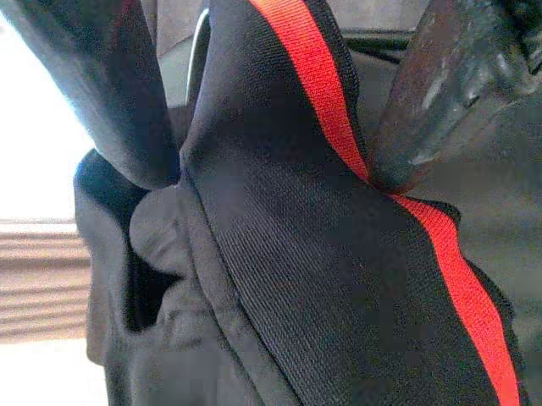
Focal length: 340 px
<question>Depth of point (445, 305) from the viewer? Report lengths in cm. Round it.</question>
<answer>Its depth is about 8 cm.</answer>
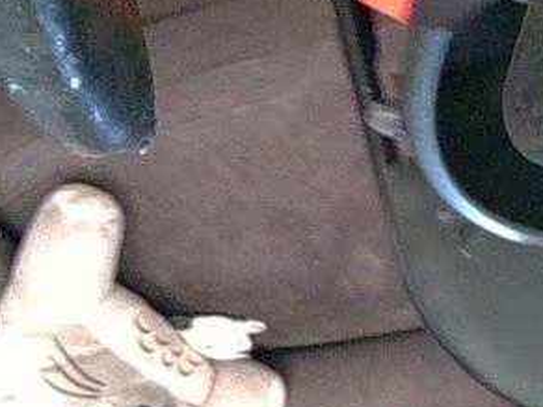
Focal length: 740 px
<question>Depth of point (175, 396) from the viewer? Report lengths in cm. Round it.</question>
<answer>Its depth is about 93 cm.</answer>
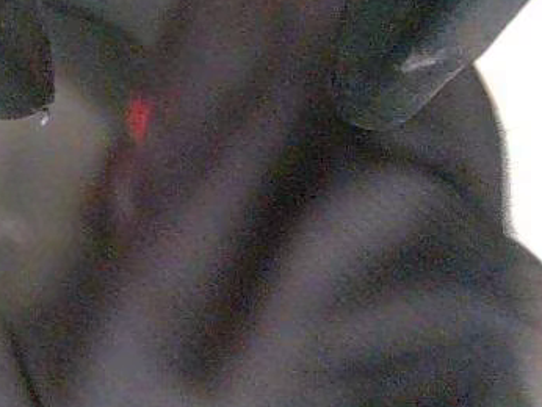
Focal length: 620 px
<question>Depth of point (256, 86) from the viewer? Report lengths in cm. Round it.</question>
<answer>Its depth is about 11 cm.</answer>
